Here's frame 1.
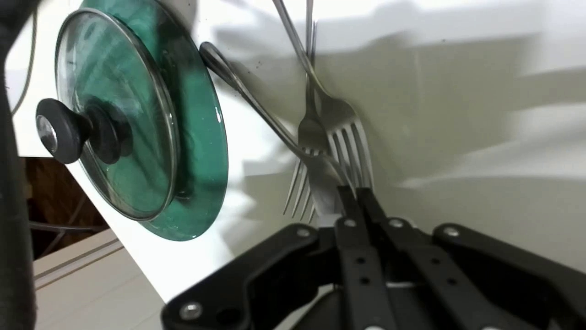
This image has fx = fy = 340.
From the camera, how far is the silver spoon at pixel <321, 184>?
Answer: 0.184 m
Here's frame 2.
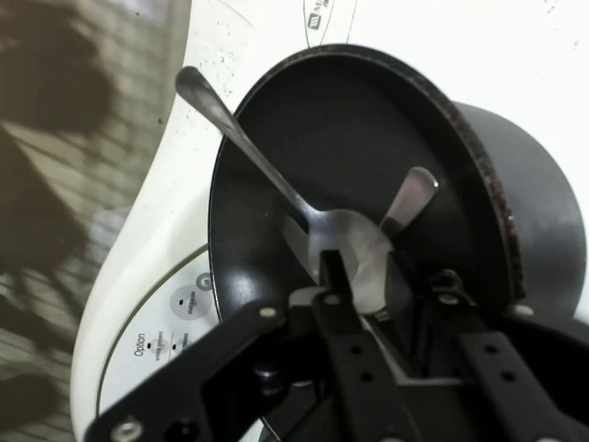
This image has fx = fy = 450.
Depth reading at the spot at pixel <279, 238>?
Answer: 0.273 m
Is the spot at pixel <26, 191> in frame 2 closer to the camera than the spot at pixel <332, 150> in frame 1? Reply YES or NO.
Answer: NO
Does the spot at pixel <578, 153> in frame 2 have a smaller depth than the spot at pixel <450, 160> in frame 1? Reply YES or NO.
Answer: NO
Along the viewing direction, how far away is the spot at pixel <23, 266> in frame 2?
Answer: 0.612 m
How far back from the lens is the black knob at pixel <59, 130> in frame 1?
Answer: 0.259 m
